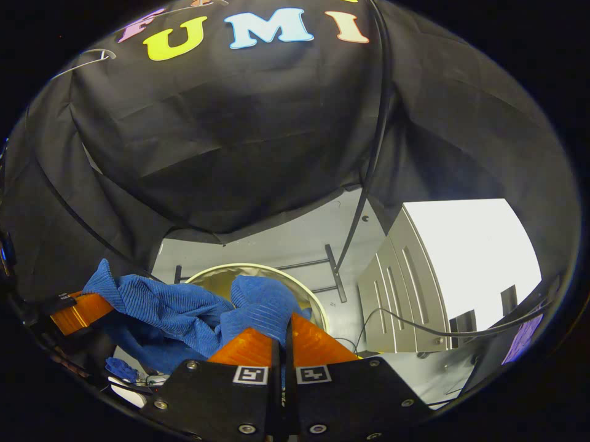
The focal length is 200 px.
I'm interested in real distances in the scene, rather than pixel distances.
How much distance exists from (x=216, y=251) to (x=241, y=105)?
0.928m

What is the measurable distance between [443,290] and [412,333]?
156 millimetres

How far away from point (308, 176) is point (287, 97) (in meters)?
0.459

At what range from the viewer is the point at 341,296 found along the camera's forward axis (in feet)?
2.798

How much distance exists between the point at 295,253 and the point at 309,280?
7.18 inches

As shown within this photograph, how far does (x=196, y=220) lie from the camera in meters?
0.949

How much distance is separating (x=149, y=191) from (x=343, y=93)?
40.31 inches

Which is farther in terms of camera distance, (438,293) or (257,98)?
(257,98)

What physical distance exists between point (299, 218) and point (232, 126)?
709 mm

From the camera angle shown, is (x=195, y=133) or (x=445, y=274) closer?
(x=445, y=274)

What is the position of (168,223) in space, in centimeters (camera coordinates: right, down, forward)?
(-71.2, 1.4, 95.2)

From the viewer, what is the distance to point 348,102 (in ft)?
2.391

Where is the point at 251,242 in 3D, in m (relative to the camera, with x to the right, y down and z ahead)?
(-0.254, 0.145, 1.131)

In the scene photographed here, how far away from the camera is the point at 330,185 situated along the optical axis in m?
1.079

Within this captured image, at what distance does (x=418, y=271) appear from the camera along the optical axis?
322mm

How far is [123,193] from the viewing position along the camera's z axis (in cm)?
65.8

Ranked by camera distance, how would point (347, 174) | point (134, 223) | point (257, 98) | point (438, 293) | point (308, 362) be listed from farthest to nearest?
point (347, 174) → point (134, 223) → point (257, 98) → point (438, 293) → point (308, 362)

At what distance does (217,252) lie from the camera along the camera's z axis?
1124 millimetres

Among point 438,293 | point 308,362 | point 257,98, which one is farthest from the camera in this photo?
point 257,98

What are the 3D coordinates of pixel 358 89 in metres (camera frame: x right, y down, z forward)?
(0.305, -0.687, 0.685)

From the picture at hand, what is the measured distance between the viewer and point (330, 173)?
3.319 ft

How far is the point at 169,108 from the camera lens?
521 millimetres

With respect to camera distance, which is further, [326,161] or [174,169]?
[326,161]
